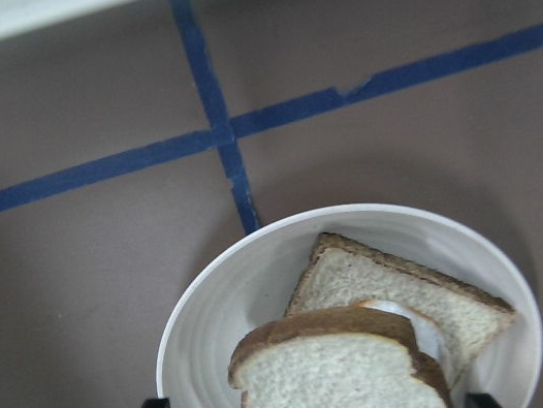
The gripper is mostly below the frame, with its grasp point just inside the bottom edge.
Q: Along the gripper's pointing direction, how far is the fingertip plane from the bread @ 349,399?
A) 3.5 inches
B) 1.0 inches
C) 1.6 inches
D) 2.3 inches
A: D
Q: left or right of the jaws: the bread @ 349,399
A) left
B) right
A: B
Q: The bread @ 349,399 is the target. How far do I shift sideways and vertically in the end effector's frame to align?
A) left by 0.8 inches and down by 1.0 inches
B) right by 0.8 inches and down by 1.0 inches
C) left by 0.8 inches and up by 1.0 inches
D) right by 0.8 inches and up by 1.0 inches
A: B
